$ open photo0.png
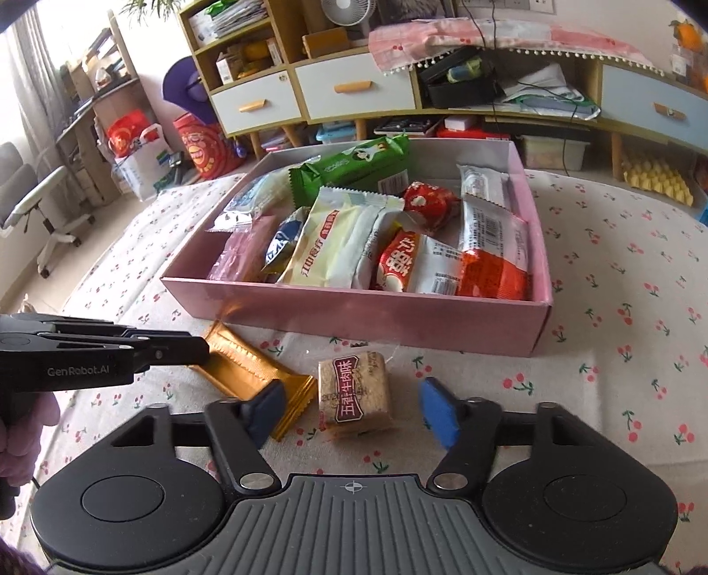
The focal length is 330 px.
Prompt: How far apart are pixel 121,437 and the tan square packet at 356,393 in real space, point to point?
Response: About 11.0 cm

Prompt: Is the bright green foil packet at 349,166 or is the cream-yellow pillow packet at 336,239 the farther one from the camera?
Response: The bright green foil packet

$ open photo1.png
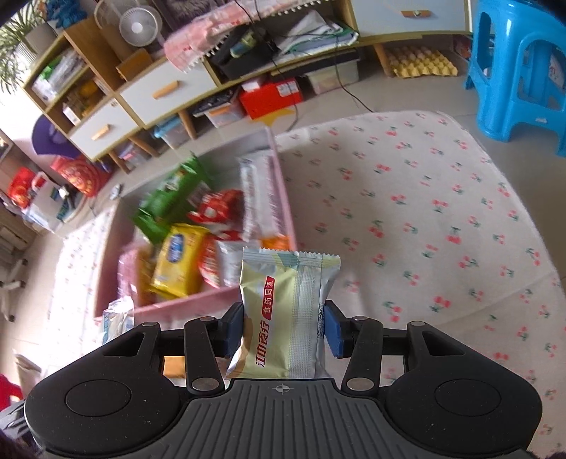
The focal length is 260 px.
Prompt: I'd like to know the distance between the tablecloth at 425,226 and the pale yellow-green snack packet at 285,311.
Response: About 16.7 cm

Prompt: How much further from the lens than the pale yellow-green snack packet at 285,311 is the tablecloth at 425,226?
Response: About 9.3 cm

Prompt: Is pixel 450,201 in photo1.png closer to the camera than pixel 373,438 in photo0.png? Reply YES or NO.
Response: NO

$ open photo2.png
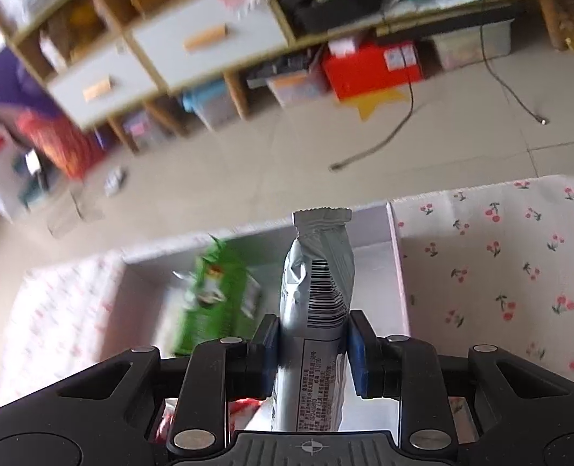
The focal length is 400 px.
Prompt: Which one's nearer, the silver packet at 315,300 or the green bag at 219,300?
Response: The silver packet

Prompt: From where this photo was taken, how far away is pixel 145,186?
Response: About 115.4 cm

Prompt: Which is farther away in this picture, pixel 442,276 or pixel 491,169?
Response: Pixel 491,169

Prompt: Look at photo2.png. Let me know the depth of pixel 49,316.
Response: About 44.4 cm

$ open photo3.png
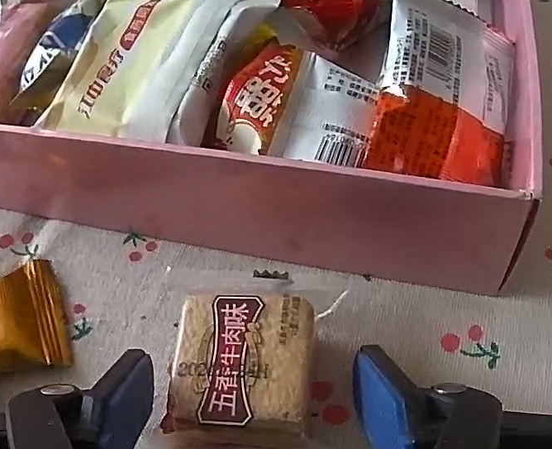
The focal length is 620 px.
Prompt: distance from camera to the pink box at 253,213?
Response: About 17.3 cm

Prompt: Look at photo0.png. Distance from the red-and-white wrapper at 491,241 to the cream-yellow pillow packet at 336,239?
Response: About 9.5 cm

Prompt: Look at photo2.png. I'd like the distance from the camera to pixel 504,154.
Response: About 68.2 cm

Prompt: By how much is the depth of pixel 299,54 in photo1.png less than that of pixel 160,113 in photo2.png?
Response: 39.7 cm

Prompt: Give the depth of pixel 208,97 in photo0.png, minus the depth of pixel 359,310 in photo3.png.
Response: 86.3 cm

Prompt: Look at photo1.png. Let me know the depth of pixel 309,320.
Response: About 12.5 cm

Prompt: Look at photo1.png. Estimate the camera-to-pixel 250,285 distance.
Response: About 13.4 cm

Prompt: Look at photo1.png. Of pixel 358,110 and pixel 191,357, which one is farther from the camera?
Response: Pixel 358,110

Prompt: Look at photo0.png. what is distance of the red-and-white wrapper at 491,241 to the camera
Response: About 17.3 cm

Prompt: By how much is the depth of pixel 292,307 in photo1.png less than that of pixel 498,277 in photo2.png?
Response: 12.3 cm

